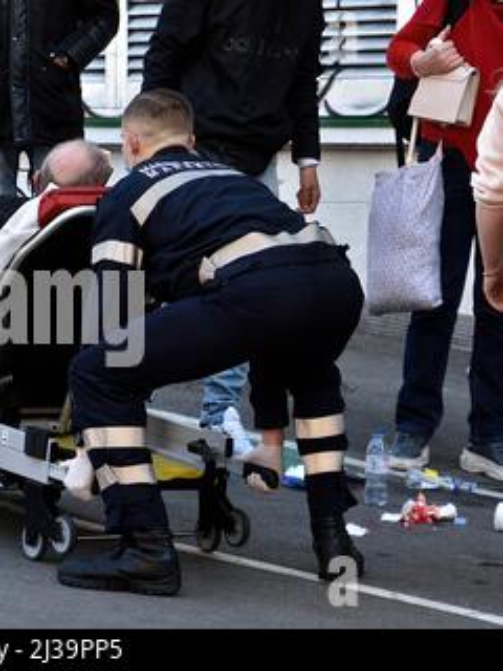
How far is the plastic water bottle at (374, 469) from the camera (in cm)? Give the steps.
Edge pixels: (377, 433), (376, 506)
Physical size: about 28.3 cm
Apparent size = sqrt((377 - 376)^2 + (506 - 433)^2) = 73 px
Focal length: about 4400 px
Depth = focal length * physical size / apparent size = 4400 * 28.3 / 73 = 1705.8 cm
